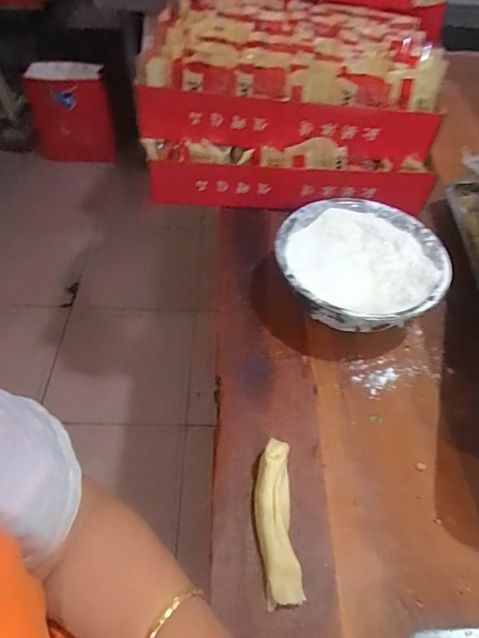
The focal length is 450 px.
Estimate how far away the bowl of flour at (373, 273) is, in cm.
62.6
